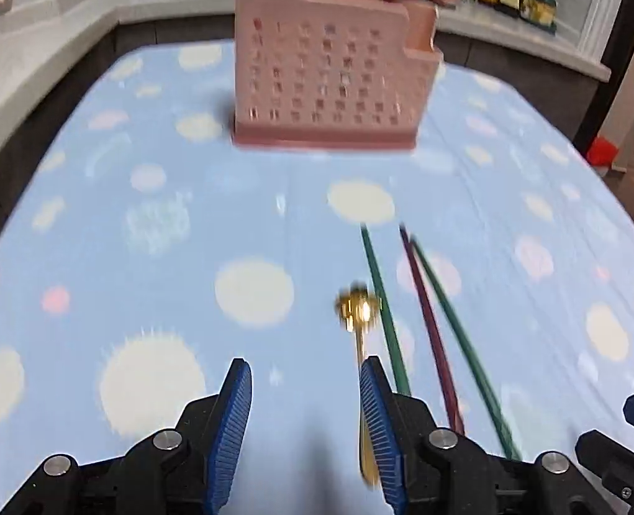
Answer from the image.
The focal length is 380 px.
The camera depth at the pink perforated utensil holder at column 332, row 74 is 0.295 m.
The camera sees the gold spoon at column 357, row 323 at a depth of 0.229 m.
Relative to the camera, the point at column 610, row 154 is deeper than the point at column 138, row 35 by 0.568 m.
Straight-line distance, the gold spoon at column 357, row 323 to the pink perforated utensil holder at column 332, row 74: 0.204 m.
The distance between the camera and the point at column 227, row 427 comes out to 0.085 m.
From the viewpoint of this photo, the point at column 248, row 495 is 0.156 m away.
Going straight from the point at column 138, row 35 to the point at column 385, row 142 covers 0.616 m.
